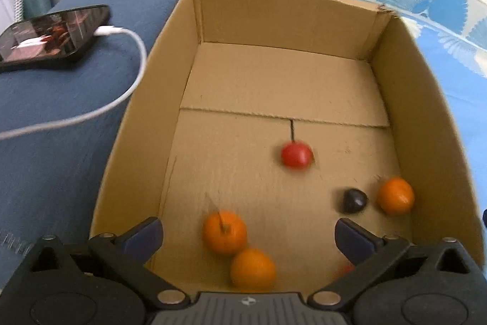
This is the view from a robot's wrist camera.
Prompt: Which is closer to where the photo was taken from, the open cardboard box at column 286, row 13 or the dark plum at column 353, row 200?
Response: dark plum

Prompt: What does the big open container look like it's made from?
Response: Brown cardboard

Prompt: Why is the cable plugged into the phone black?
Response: The cable plugged into the phone is actually white.

Prompt: Give me the width of the red tomato at column 296, row 156, please. Answer in mm. Leave out the unit.
Response: 37

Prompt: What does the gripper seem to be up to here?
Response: It seems to be picking up or sorting small round fruit-like items.

Prompt: Work out how far the phone at column 46, row 39 is from the camera's viewpoint. Answer in mm. Leave out the unit.
Response: 169

